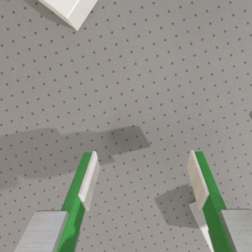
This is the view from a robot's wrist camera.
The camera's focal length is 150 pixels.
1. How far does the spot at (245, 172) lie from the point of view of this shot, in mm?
160 mm
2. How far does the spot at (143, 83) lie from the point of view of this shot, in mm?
159 mm
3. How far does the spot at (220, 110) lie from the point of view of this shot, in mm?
154 mm
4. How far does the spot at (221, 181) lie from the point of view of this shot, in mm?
164 mm
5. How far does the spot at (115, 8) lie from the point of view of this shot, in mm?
152 mm
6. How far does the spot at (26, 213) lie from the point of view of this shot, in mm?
190 mm
